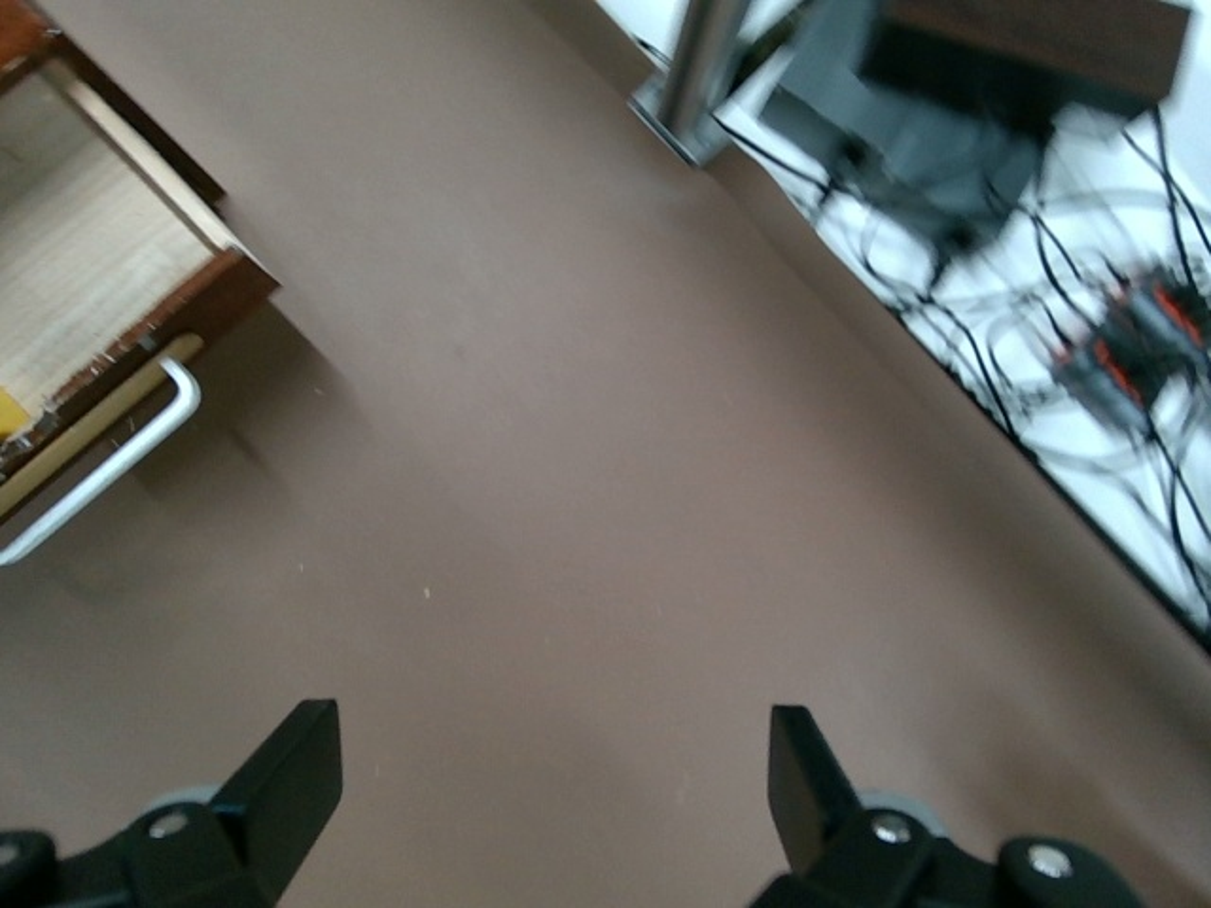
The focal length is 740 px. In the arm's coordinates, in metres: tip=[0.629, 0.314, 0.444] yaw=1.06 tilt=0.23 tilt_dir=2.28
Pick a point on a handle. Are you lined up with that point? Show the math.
Handle: pixel (148, 377)
Where the gripper would land: (549, 585)
Offset right in the image: about -0.249 m
Offset up in the image: about 0.144 m
Image right, in the arm's axes = (cos(yaw), sin(yaw)) = (cos(1.06), sin(1.06)) = (0.489, 0.872)
Image up, in the arm's axes = (-sin(yaw), cos(yaw)) = (-0.872, 0.489)
Move = offset right * image right + offset up * image up = -0.249 * (0.489, 0.872) + 0.144 * (-0.872, 0.489) = (-0.247, -0.147) m
Target = tip + move = (0.629, 0.314) + (-0.247, -0.147) = (0.382, 0.167) m
Length of the move = sqrt((-0.247)^2 + (-0.147)^2) = 0.287 m
Lined up (within 0.02 m)? 0.287 >= 0.02, so no
